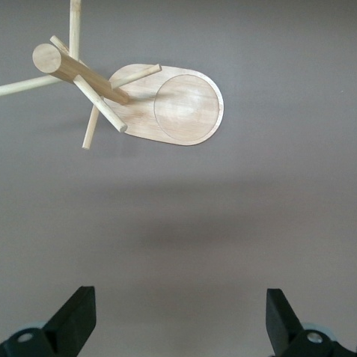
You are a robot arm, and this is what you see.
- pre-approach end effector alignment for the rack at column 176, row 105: Left: 3.4 centimeters, up: 17.0 centimeters
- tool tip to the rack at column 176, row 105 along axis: 37.2 centimeters
